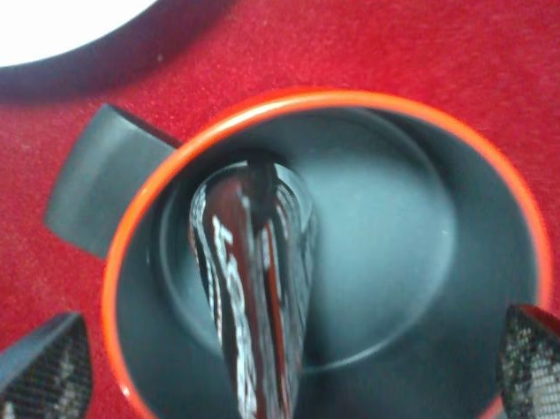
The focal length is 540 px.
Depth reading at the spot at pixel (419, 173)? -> 0.232 metres
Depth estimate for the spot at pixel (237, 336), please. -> 0.128 metres
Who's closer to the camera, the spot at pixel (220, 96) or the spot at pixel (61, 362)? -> the spot at pixel (61, 362)
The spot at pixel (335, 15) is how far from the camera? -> 0.211 metres
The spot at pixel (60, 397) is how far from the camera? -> 0.097 metres
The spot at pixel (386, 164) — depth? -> 0.231 metres
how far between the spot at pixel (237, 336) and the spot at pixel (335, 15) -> 0.138 metres
